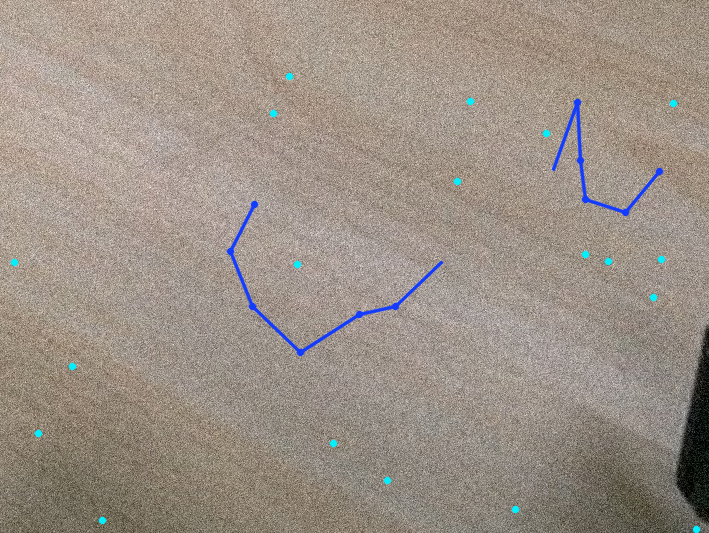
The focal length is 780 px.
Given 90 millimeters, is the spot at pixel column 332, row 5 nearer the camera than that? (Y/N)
N
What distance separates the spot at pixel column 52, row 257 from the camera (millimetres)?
About 117 millimeters.
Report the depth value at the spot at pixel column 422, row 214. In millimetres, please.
It's 125 millimeters away.
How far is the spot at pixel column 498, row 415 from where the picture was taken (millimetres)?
I'd estimate 113 millimeters.
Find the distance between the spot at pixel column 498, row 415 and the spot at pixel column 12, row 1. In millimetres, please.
I'd say 110 millimeters.
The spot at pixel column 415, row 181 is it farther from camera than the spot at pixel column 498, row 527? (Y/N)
Y
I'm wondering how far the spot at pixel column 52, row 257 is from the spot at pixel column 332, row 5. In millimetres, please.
I'd say 66 millimeters.
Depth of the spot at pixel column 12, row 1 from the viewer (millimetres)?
About 137 millimeters.
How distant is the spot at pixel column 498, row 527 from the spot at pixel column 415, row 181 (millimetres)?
That's roughly 53 millimeters.
